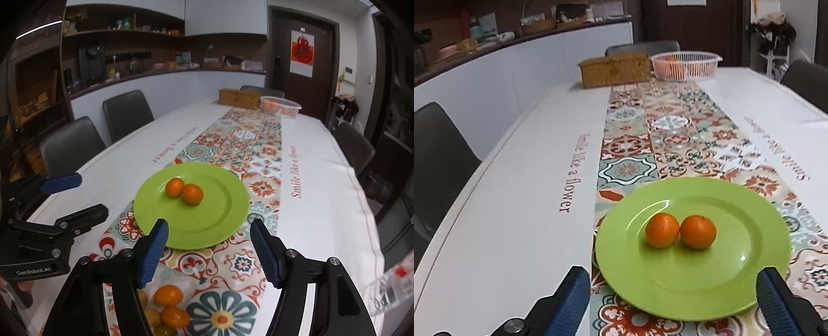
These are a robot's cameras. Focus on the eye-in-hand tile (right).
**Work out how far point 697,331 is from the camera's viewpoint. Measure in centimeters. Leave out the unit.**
21.2

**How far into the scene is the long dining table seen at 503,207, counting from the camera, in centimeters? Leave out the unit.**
43.6

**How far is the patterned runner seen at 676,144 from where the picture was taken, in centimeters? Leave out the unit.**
52.8

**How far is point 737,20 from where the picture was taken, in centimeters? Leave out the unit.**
202.8

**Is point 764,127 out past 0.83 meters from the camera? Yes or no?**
no

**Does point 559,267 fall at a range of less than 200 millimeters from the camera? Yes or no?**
no

